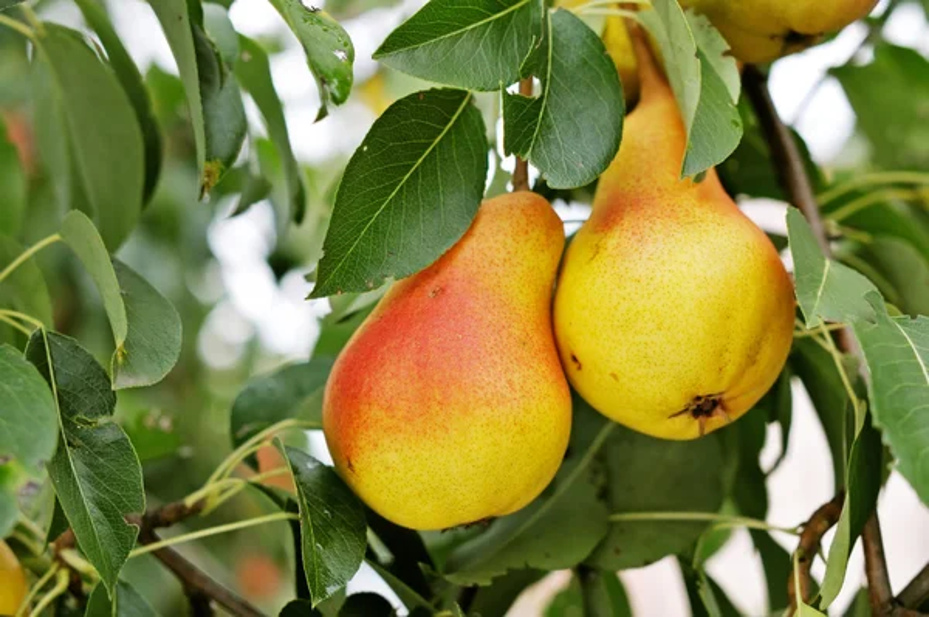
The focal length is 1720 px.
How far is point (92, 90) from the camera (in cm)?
56.4
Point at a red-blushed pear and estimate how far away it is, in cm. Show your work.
Pixel: (669, 287)
Edges: (638, 36), (688, 436)
Span in pixels = sqrt((688 - 638)^2 + (436 - 36)^2) = 403 px
Actual span: about 10.6 cm
Distance from the camera = focal length * actual span / span in pixels = 1720 * 10.6 / 403 = 45.2 cm
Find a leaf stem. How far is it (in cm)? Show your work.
Pixel: (700, 518)
Edges: (612, 515), (798, 527)
Span in pixels = sqrt((798 - 612)^2 + (527 - 515)^2) = 186 px
Actual span: about 5.8 cm
Distance from the camera = focal length * actual span / span in pixels = 1720 * 5.8 / 186 = 53.6 cm
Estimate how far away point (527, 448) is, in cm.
44.7
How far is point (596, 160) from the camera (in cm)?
44.7
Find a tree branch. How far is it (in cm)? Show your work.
Pixel: (812, 546)
Edges: (790, 611), (839, 493)
Span in pixels = sqrt((839 - 790)^2 + (611 - 493)^2) = 128 px
Actual span: about 3.6 cm
Distance from the camera = focal length * actual span / span in pixels = 1720 * 3.6 / 128 = 48.4 cm
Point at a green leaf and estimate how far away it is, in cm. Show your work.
Pixel: (92, 454)
Edges: (61, 337), (113, 588)
Span in pixels = sqrt((113 - 61)^2 + (588 - 337)^2) = 256 px
Actual span: about 6.5 cm
Distance from the camera = focal length * actual span / span in pixels = 1720 * 6.5 / 256 = 43.7 cm
